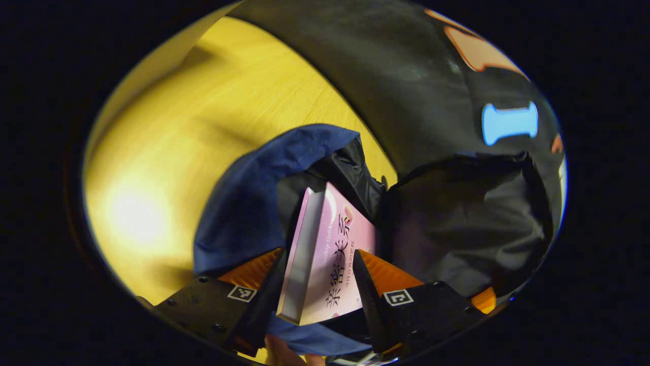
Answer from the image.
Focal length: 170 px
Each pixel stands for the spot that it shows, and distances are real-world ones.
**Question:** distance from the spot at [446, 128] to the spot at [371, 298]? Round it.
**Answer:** 18 in

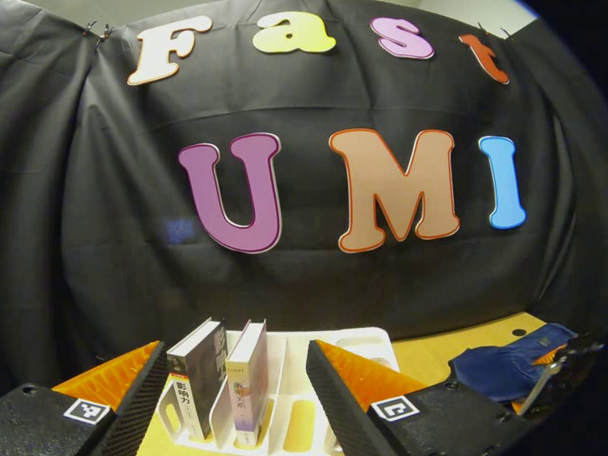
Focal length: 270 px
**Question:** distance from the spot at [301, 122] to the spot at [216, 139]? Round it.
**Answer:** 9 in

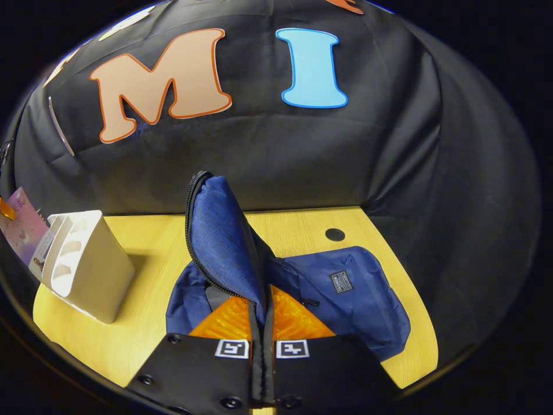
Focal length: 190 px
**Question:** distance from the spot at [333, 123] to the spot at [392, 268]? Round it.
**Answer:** 17 in

